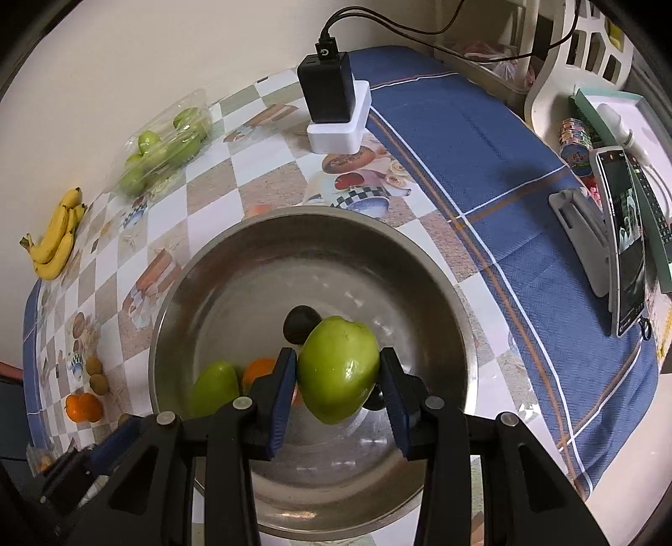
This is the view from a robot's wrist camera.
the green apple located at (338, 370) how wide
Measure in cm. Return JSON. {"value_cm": 3.6}
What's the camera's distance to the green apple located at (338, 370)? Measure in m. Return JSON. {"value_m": 0.104}
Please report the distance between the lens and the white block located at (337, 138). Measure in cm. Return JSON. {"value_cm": 21.6}
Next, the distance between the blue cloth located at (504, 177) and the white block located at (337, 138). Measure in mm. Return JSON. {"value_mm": 168}
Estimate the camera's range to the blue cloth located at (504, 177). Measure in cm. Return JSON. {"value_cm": 19.6}
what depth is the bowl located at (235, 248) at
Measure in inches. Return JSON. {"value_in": 7.5}
